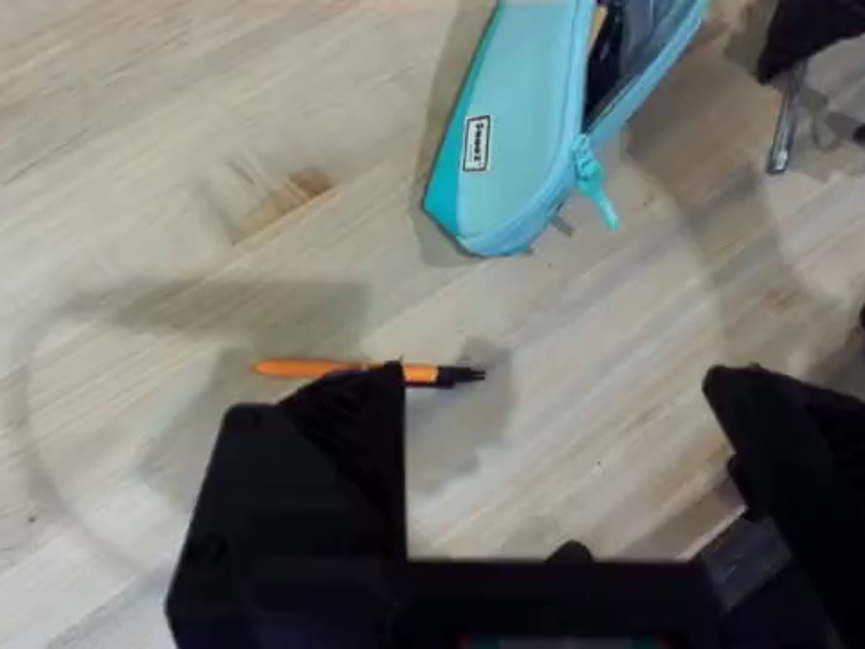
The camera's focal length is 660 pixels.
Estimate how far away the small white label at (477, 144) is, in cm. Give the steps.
True size ≈ 3.2 cm
Edges: (477, 118), (477, 170)
Size in pixels = 170 - 118 = 52 px
Depth = focal length * true size / size in pixels = 660 * 3.2 / 52 = 40.6 cm
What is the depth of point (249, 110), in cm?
40.2
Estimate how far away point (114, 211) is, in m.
0.38
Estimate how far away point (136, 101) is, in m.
0.39
